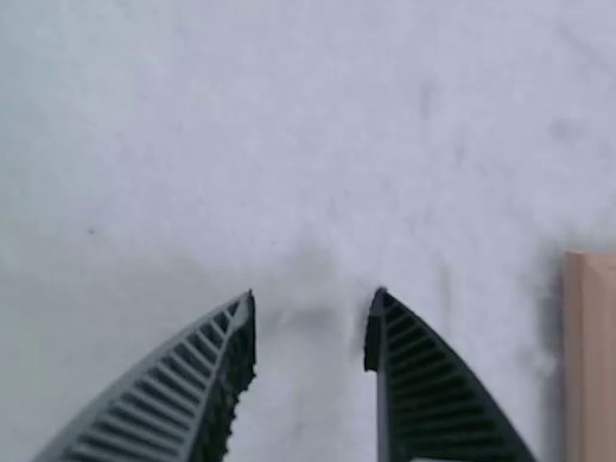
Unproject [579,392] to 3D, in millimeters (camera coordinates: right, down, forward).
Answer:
(64, 38, 130)

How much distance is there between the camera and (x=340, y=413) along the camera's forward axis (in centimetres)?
13.7

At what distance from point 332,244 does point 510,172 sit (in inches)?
1.85

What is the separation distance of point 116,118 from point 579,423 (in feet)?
0.442

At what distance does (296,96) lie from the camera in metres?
0.134

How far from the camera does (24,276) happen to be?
13.7 cm

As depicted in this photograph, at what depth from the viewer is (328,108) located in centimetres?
13.4

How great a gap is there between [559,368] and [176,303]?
0.097 meters

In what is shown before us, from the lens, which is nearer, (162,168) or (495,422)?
(495,422)

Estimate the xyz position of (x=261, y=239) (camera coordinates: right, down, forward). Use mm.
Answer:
(-12, 2, 136)

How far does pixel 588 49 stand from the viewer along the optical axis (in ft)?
0.436

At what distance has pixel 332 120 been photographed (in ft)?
0.440

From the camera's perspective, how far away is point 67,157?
0.135m

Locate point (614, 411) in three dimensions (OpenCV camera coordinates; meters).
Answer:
(0.070, 0.042, 0.128)

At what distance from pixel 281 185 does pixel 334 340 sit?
0.041m

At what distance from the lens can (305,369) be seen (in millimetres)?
137

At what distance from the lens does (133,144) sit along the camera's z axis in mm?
135

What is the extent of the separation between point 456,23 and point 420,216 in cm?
4.8

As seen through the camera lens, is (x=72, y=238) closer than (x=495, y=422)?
No

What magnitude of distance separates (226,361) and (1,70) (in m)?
0.097
